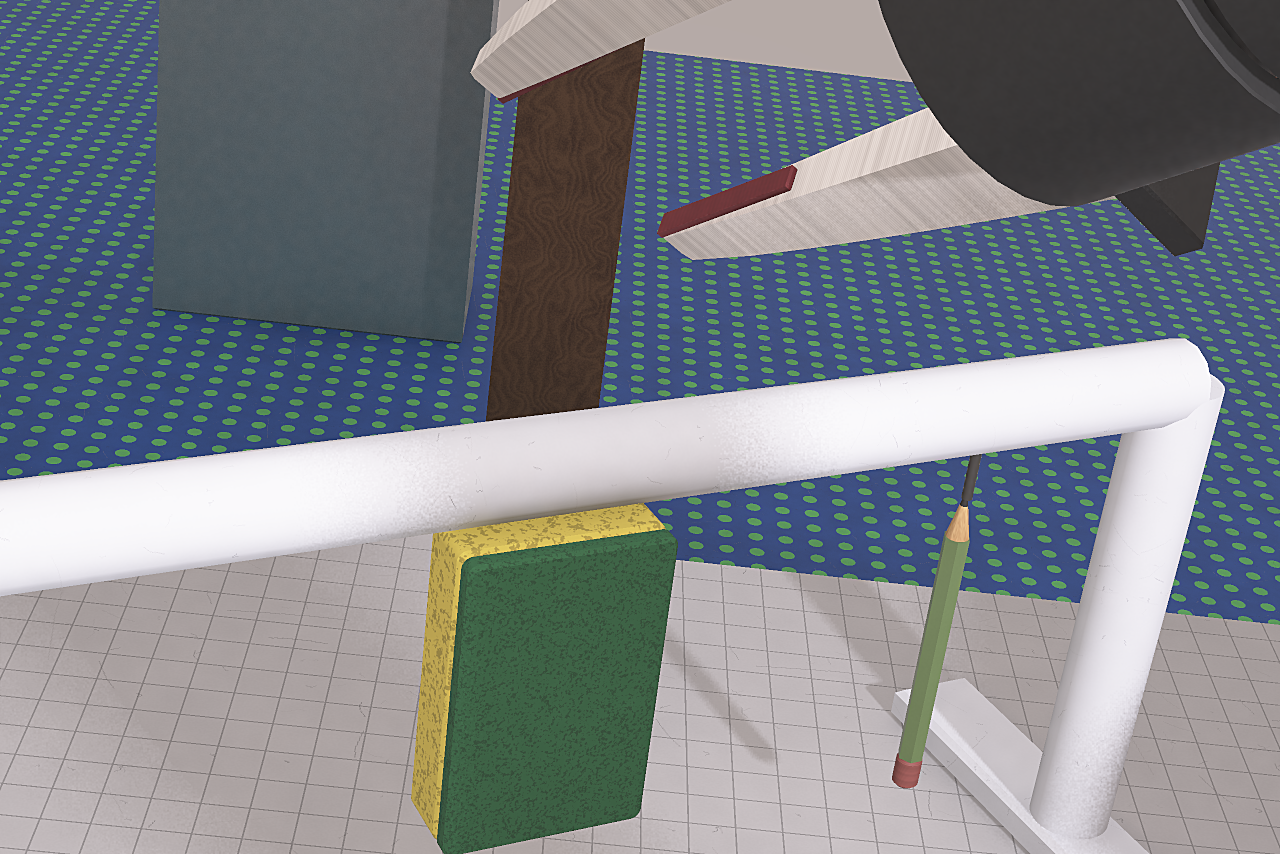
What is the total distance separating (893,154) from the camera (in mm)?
350

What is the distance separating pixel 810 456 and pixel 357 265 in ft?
8.480

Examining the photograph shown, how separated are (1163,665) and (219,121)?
7.783 feet

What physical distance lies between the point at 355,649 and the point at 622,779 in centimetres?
21.4

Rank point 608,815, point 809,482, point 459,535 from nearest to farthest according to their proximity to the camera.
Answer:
point 459,535 < point 608,815 < point 809,482

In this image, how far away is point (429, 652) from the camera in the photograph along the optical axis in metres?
0.553

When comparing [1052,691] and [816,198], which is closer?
[816,198]

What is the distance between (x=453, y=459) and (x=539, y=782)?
9.5 centimetres

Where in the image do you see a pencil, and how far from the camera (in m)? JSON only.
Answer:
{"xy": [932, 649], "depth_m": 0.641}

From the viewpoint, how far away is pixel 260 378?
2.988 metres

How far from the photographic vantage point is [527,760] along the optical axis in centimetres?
55.8

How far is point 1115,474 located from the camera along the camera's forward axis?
653 millimetres

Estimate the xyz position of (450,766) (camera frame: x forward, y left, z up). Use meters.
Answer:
(0.549, 0.047, -0.085)

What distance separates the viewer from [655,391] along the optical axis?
3.100 meters

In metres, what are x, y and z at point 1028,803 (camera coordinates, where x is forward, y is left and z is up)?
(0.714, -0.126, -0.122)

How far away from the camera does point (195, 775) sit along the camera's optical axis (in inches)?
27.31

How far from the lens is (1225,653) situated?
0.837 m

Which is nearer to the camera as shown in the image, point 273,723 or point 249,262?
point 273,723
